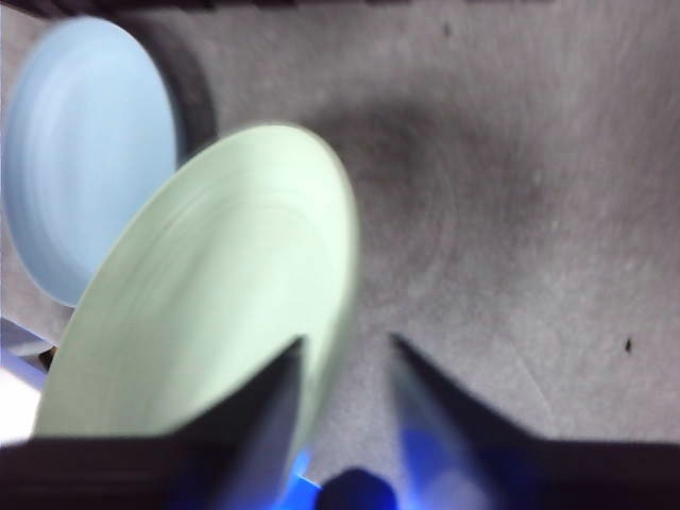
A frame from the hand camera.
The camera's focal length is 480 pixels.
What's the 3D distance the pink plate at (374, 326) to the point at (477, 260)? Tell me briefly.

There isn't a pink plate in this view.

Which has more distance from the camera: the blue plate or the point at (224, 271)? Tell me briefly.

The blue plate.

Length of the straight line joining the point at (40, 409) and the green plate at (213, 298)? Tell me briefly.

My estimate is 90 mm.

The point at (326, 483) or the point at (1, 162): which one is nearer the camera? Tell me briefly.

The point at (326, 483) sits closer.

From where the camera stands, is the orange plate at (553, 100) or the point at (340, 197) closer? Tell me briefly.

I can't find the orange plate in this picture.

